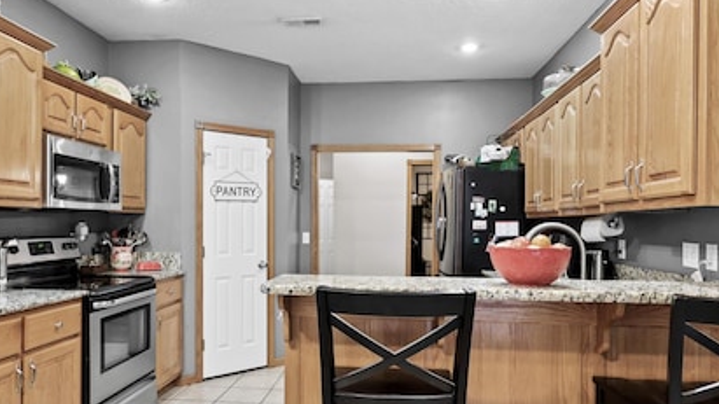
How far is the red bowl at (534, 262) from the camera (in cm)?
199.2
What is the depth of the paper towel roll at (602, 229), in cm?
343.3
